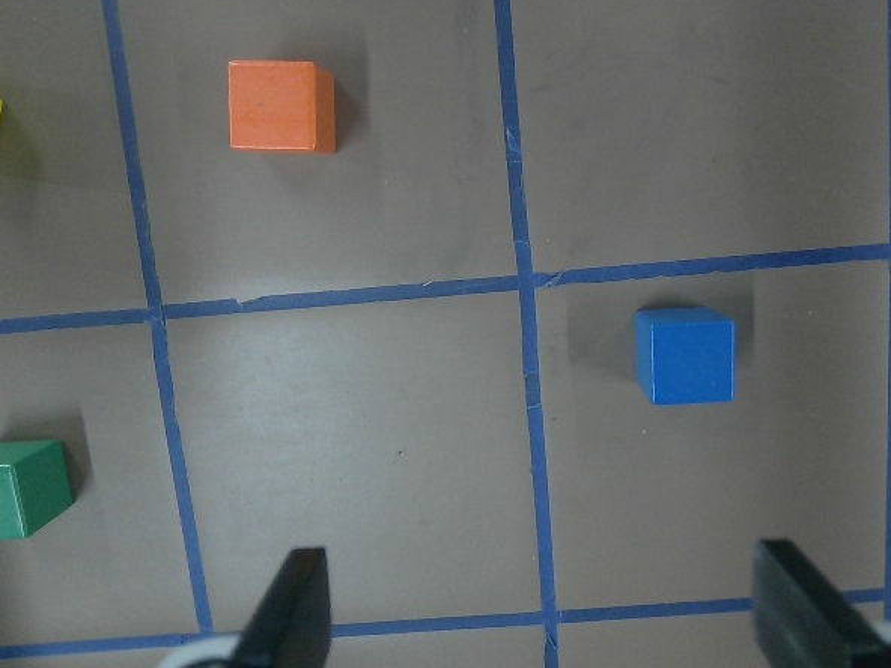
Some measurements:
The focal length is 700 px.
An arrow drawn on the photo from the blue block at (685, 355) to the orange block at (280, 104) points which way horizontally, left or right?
left
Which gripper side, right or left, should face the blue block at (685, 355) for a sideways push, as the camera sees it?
right
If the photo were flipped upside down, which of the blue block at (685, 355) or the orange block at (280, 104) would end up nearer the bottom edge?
the orange block
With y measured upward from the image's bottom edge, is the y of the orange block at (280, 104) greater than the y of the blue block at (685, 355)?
yes
